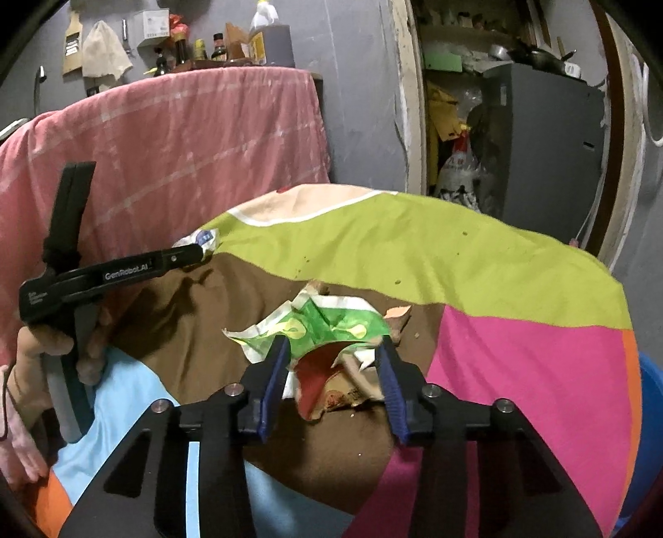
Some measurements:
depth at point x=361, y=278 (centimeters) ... 21.0
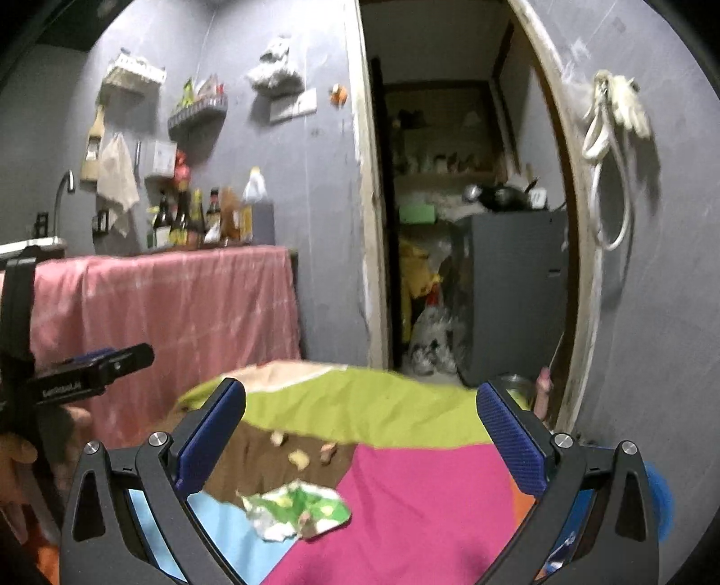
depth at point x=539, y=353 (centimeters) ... 104.6
